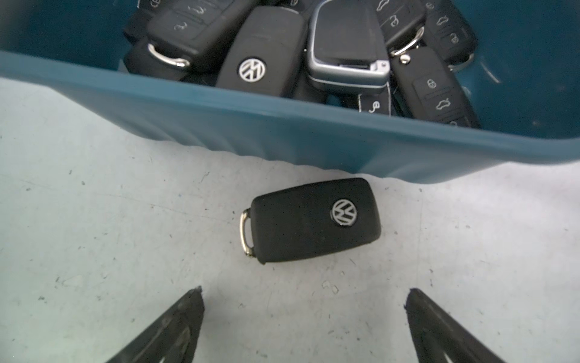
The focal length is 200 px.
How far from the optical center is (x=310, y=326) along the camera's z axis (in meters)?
0.092

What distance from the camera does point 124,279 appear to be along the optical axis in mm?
95

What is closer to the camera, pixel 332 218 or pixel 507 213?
pixel 332 218

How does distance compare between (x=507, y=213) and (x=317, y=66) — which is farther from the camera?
(x=507, y=213)

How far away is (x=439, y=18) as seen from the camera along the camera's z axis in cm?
12.1

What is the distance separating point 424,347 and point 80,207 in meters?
0.169

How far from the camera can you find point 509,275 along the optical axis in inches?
4.10

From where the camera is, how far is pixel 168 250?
99mm

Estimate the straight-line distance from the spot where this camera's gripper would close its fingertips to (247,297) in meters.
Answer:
0.022

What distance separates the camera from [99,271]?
9.6 centimetres

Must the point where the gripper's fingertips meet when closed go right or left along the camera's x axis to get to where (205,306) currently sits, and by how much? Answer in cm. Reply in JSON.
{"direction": "left", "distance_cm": 4.1}

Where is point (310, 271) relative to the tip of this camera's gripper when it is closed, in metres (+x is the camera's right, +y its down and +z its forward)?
(0.008, -0.010, 0.002)

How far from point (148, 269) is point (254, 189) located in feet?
0.200

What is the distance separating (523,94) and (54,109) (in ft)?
0.826

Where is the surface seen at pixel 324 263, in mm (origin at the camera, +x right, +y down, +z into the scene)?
(14, 37, 99)

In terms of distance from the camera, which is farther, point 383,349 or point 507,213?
point 507,213

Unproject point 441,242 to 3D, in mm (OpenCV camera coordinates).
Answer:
(77, 30, 106)

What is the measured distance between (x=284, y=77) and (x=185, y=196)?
7.4 cm

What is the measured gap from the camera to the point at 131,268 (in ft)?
0.317

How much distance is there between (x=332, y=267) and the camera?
98 millimetres

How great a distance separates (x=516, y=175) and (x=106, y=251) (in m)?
0.224

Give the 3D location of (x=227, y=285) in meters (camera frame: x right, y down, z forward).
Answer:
(-0.032, 0.046, 0.095)

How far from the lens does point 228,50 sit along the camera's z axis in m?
0.100

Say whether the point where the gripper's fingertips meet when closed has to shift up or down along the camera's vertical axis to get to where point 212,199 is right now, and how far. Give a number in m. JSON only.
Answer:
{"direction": "up", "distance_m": 0.041}

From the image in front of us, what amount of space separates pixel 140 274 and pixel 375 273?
0.112 m
